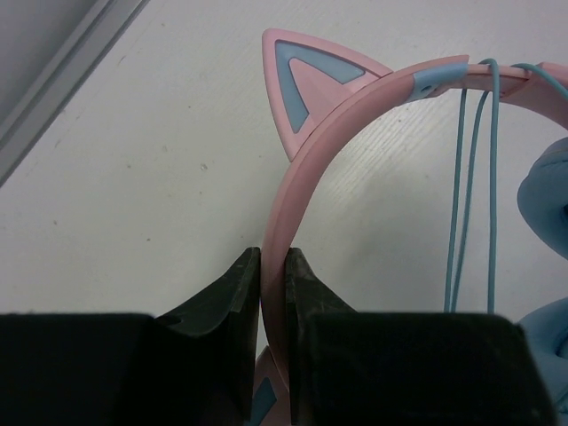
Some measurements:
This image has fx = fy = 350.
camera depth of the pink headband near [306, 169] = 12.6 centimeters.
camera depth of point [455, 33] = 33.5 centimeters.
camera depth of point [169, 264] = 36.6 centimeters.
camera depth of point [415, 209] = 34.4 centimeters.
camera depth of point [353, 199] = 34.8 centimeters.
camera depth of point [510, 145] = 33.5 centimeters.
